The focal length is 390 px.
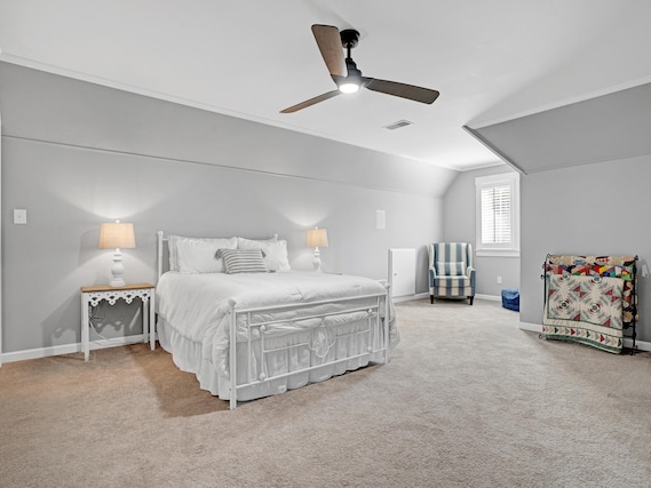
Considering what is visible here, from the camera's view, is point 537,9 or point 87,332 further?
point 87,332

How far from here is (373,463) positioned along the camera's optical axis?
196 cm

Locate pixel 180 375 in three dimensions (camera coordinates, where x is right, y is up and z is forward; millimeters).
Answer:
(-1192, -1082, 3264)

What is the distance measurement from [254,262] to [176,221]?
1046 mm

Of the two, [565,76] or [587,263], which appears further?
[587,263]

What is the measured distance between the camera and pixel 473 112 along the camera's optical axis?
429cm

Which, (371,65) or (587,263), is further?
(587,263)

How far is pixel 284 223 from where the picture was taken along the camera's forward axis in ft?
17.8

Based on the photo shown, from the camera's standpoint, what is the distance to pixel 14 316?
3.64m

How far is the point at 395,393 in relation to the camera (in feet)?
9.32

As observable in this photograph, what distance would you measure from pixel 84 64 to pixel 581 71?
13.5ft

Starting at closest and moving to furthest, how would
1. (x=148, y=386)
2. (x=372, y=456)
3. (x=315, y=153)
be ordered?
(x=372, y=456) → (x=148, y=386) → (x=315, y=153)

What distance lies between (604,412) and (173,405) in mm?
2854

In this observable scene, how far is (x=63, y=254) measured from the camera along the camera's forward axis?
152 inches

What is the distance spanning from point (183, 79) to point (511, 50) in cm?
275

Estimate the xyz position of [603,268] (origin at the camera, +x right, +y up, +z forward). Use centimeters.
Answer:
(295, -25, 408)

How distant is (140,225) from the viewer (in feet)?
14.0

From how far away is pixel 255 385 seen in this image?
2757 millimetres

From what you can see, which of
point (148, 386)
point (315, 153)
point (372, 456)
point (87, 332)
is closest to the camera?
point (372, 456)

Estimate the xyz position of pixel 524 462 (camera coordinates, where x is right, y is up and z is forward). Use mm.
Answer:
(1003, -1100, 1950)

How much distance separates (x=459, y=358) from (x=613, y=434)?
1.54 m

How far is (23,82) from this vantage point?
133 inches

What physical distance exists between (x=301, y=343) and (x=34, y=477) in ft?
5.45
